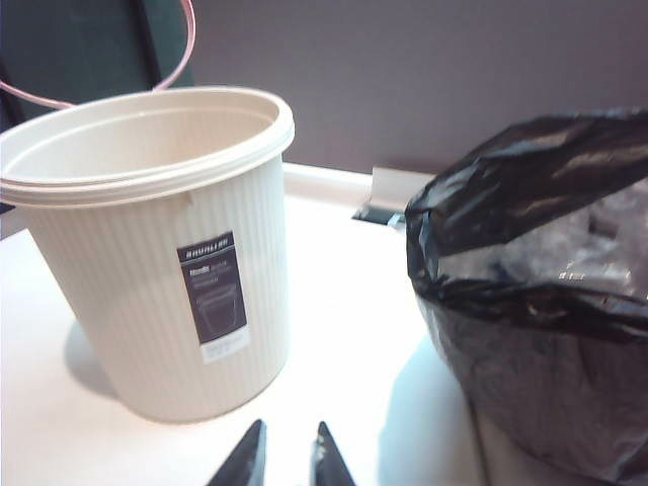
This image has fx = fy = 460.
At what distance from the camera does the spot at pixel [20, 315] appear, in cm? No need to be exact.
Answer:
59 cm
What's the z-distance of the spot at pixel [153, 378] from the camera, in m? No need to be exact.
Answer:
0.40 m
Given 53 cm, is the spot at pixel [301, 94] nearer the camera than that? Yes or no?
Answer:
No
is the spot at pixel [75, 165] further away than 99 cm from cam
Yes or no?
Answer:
No
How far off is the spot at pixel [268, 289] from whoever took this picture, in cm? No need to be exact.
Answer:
41 cm
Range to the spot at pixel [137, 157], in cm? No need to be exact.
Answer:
49 cm
